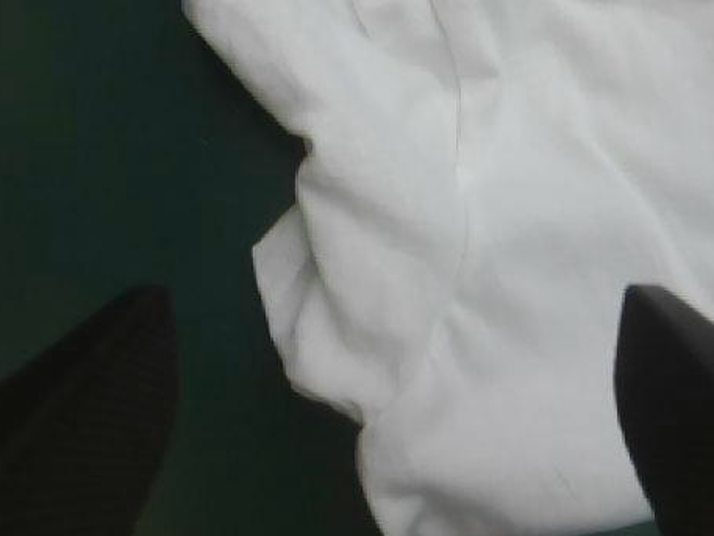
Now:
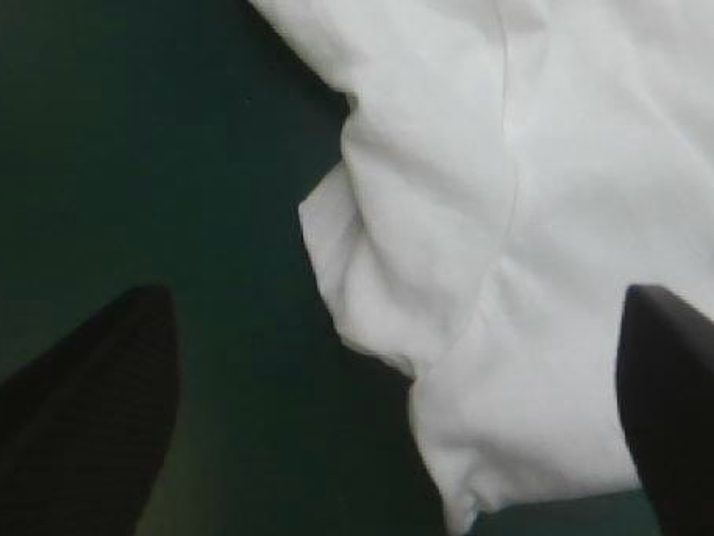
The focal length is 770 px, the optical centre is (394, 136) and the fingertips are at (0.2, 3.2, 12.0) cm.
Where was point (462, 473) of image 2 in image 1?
[409, 520]
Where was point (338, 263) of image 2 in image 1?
[290, 307]
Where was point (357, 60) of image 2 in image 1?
[313, 104]
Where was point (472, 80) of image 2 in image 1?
[426, 126]
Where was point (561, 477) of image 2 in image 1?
[507, 523]
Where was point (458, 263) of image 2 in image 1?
[409, 308]
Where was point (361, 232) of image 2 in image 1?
[314, 275]
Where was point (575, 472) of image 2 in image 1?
[521, 518]
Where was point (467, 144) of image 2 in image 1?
[420, 189]
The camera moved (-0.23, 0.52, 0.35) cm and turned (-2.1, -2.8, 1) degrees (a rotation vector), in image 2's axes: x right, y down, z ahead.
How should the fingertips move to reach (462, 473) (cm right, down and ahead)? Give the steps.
Match in image 1: (409, 520)
Lens distortion: small
With the camera's turn undone = (409, 520) rotated by (2.1, 2.8, -1) degrees = (452, 486)
Parallax in y = 486 - 473 = 13 px
Pixels from centre = 486 - 136 = 350 px
Depth = (focal length × move down - pixels from centre × move ahead) / parallax = (770 × 0.52 - 350 × 0.35) / 13 = (400.4 - 122.5) / 13 = 277.9 / 13 = 21.4 cm
Right of the camera = (x - centre x) × depth / focal length = (462 - 394) × 21.4 / 770 = 1.9 cm
Down from the camera = (y - centre y) × depth / focal length = (473 - 136) × 21.4 / 770 = 9.4 cm
Offset = (right, down, depth) - fingertips = (1.9, 9.4, 21.4) - (0.2, 3.2, 12.0) = (1.7, 6.2, 9.4) cm
If I closed now, would that point be between the fingertips? no
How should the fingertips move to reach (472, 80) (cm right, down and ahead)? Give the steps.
Match in image 1: (426, 126)
Lens distortion: small
With the camera's turn undone = (426, 126) rotated by (2.1, 2.8, -1) degrees = (463, 97)
Parallax in y = 97 - 80 = 17 px
Pixels from centre = 97 - 136 = -39 px
Depth = (focal length × move down - pixels from centre × move ahead) / parallax = (770 × 0.52 - (-39) × 0.35) / 17 = (400.4 - (-13.65)) / 17 = 414.05 / 17 = 24.4 cm
Right of the camera = (x - centre x) × depth / focal length = (472 - 394) × 24.4 / 770 = 2.5 cm
Down from the camera = (y - centre y) × depth / focal length = (80 - 136) × 24.4 / 770 = -1.8 cm
Offset = (right, down, depth) - fingertips = (2.5, -1.8, 24.4) - (0.2, 3.2, 12.0) = (2.3, -5.0, 12.4) cm
If I closed now, would that point be between the fingertips? no
